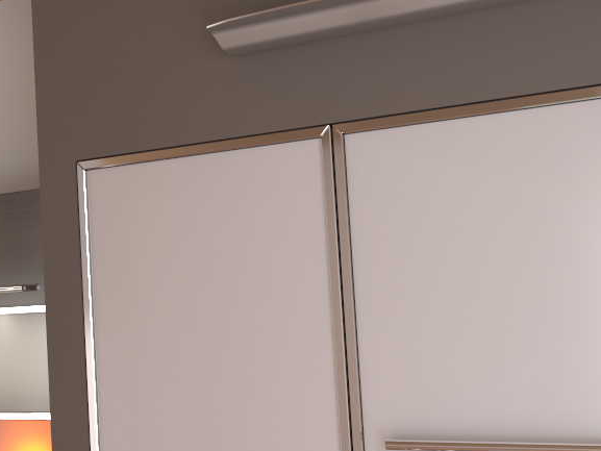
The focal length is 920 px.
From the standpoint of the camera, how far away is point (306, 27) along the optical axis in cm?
167

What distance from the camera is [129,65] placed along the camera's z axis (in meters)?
1.92

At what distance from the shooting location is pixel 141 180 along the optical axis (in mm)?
1907

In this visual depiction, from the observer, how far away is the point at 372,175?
1.68 metres

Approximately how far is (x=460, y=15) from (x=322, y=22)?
0.80ft

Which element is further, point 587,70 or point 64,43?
point 64,43

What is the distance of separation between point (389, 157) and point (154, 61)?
552 millimetres

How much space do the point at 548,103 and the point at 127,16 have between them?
89 cm

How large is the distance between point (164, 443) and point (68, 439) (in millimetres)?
240

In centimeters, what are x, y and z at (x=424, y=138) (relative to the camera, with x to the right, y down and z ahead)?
(22, -15, 164)

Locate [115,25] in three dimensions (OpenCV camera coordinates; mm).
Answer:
(-389, -420, 1937)

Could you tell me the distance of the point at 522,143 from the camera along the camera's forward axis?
5.13ft

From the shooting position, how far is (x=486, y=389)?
158 cm

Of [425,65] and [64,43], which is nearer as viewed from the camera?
[425,65]

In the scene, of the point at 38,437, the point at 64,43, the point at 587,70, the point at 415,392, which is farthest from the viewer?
the point at 38,437

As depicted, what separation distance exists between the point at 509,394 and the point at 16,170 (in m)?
1.83

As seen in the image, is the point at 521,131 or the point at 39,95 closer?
the point at 521,131

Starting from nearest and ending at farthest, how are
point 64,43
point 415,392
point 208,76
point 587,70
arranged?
point 587,70 < point 415,392 < point 208,76 < point 64,43

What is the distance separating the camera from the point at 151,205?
6.21ft

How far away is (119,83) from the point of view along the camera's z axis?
193 centimetres

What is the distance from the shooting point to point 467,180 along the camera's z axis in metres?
1.60

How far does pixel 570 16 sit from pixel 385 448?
0.80m

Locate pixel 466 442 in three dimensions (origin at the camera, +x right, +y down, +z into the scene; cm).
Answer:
(28, 37, 156)
